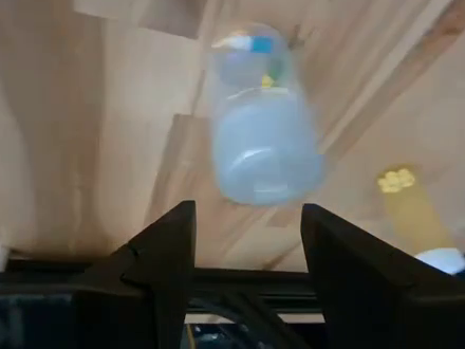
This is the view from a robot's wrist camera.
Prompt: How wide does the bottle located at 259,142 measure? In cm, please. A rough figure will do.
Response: 3

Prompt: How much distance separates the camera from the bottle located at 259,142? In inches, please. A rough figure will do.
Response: 4

